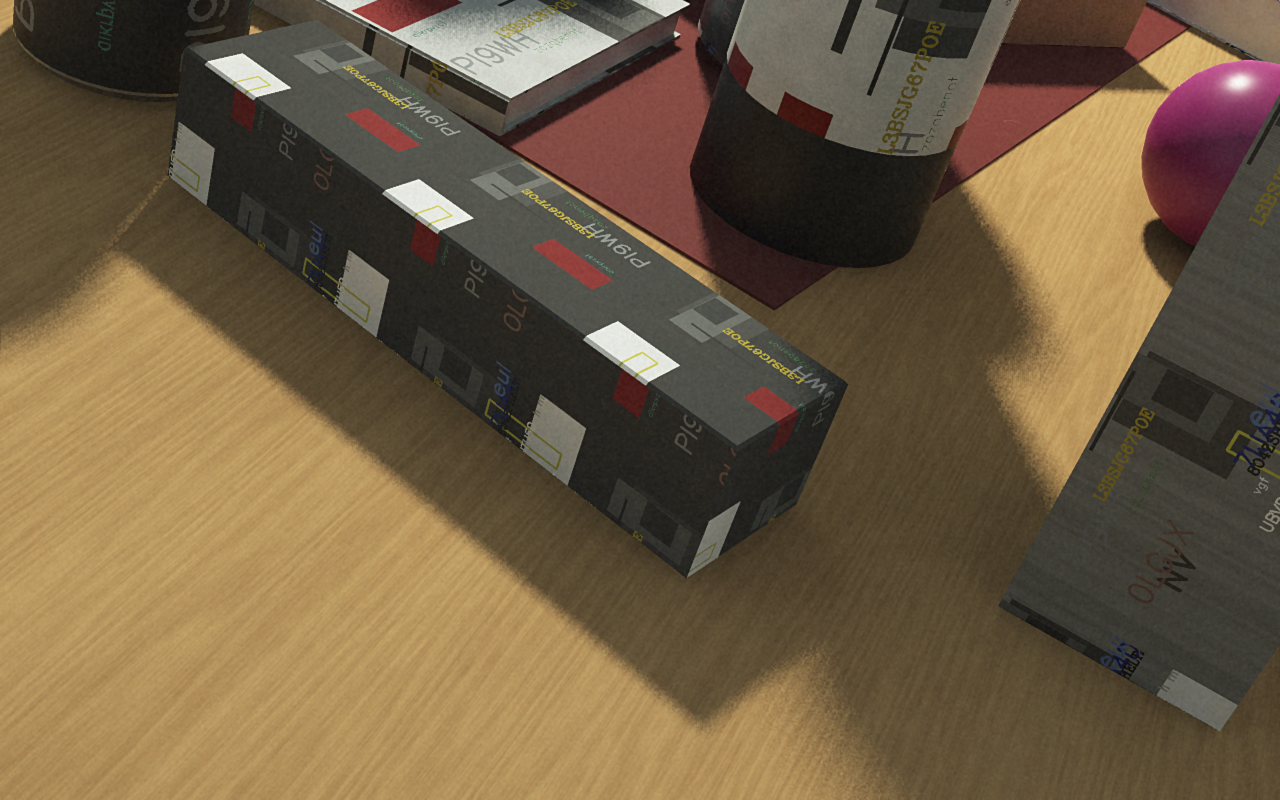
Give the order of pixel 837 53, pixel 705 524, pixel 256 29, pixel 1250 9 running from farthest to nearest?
1. pixel 1250 9
2. pixel 256 29
3. pixel 837 53
4. pixel 705 524

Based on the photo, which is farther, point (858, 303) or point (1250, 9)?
point (1250, 9)

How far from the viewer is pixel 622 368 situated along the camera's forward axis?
38.2 cm

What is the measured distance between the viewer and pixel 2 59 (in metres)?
0.487

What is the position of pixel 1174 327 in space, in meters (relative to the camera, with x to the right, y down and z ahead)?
(0.113, -0.015, 0.363)

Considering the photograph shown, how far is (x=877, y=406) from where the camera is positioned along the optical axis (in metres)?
0.470

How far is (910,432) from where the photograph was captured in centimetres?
46.4

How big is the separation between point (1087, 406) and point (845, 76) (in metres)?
0.119

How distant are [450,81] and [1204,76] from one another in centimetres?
25.4

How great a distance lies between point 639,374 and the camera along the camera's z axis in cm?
38.0

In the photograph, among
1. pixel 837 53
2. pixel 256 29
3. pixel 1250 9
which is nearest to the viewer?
pixel 837 53

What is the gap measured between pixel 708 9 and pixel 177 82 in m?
0.202

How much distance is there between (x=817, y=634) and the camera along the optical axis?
1.276ft

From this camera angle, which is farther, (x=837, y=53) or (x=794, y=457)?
(x=837, y=53)

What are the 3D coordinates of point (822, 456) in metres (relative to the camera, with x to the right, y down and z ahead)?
(0.047, 0.015, 0.444)

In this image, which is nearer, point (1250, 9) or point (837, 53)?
point (837, 53)

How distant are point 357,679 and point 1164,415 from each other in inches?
7.09

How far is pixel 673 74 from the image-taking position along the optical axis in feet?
1.960

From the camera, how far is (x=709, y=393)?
1.253ft

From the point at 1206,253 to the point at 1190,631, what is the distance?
0.092 metres

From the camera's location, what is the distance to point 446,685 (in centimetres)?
34.6

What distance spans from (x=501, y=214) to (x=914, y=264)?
17.0cm

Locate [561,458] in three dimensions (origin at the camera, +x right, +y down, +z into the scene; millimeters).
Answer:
(-18, 14, 403)
